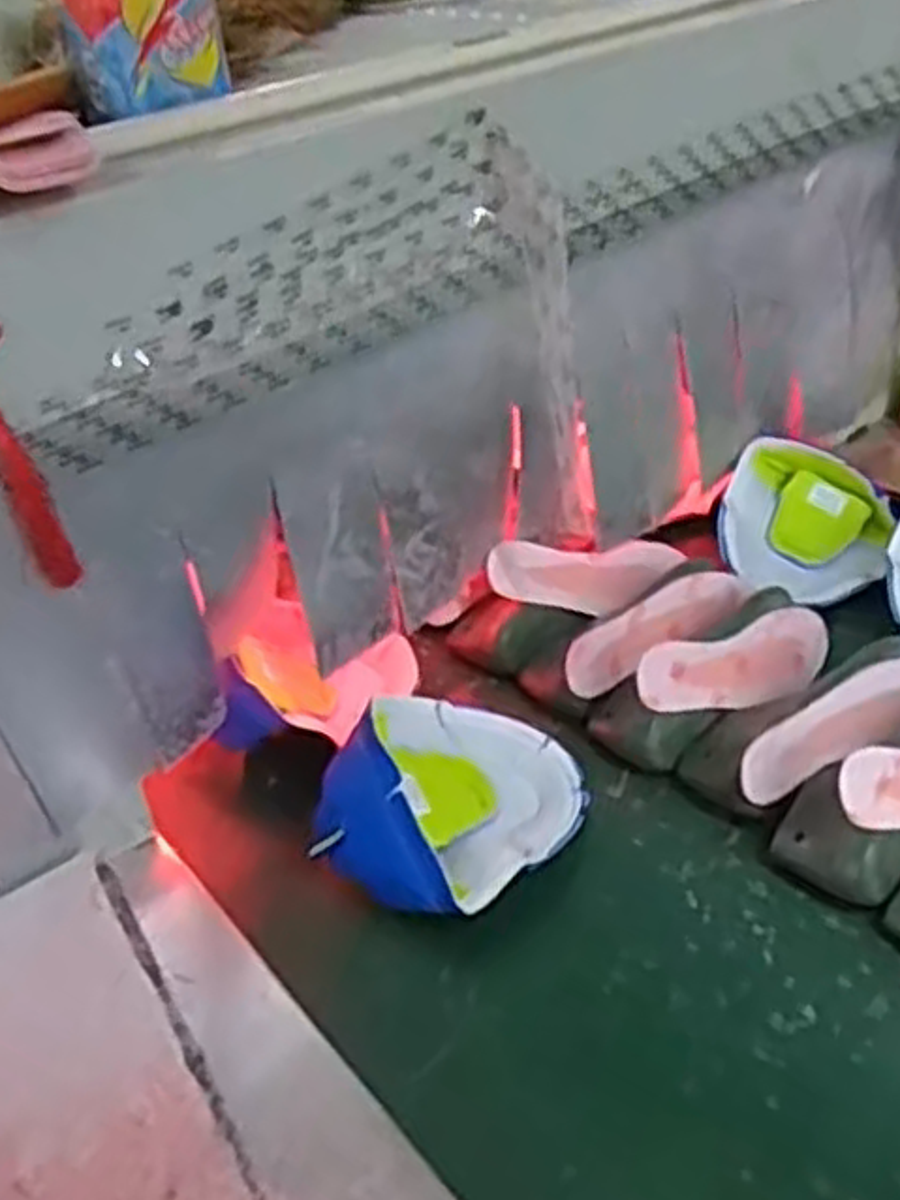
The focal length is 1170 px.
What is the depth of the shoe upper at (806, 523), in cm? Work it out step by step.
Edges: (716, 523), (895, 523)
Physical size ≈ 17.1 cm
Size in pixels = 895 − 716 = 179 px
Distance = focal length × physical size / size in pixels = 1170 × 17.1 / 179 = 111.8 cm
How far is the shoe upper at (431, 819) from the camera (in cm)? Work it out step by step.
Edges: (315, 806), (588, 805)
Physical size ≈ 20.0 cm
Size in pixels = √((588 − 315)² + (806 − 805)²) = 273 px
Distance = focal length × physical size / size in pixels = 1170 × 20.0 / 273 = 85.7 cm
